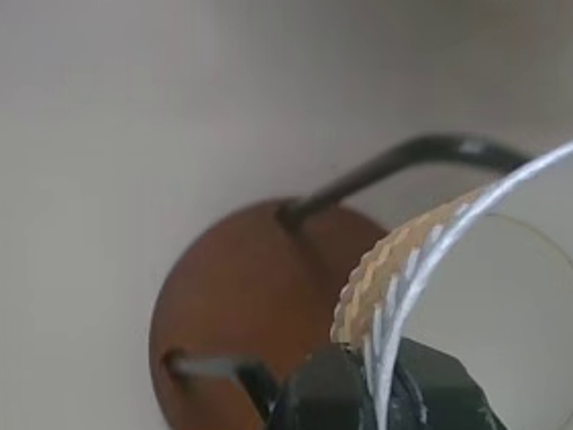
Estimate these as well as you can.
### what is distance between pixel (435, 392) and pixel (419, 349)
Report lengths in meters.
about 0.007 meters

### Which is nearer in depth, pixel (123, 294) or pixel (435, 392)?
pixel (435, 392)

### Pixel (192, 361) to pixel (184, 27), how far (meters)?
about 0.118 meters

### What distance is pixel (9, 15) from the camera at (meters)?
about 0.278 meters

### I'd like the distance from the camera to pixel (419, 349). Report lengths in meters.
about 0.080 meters

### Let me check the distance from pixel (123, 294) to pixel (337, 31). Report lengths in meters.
about 0.126 meters

